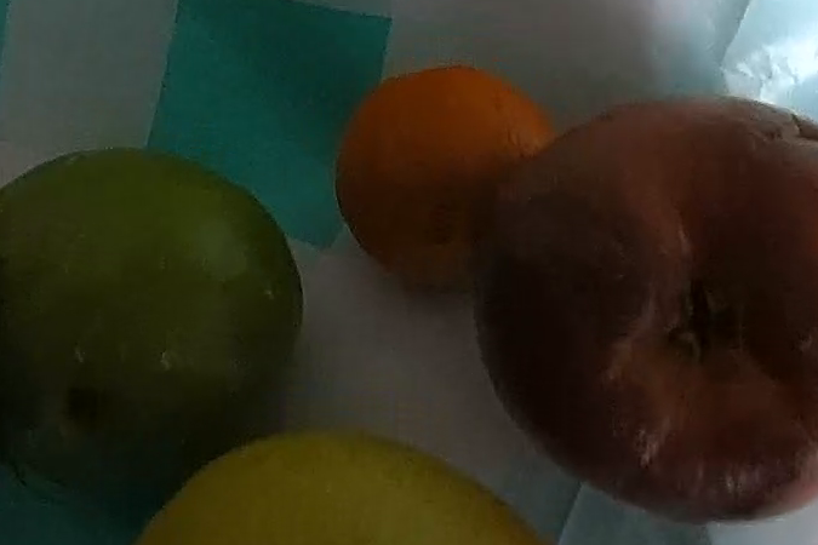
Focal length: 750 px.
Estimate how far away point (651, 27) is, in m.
0.120
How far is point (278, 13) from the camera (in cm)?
13.7
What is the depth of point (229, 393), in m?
0.099
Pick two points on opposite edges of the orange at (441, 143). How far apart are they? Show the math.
Actual span: about 3.7 cm
Edge pixels: (373, 258), (485, 71)
Apparent span = sqrt((485 - 373)^2 + (258 - 71)^2) = 218 px
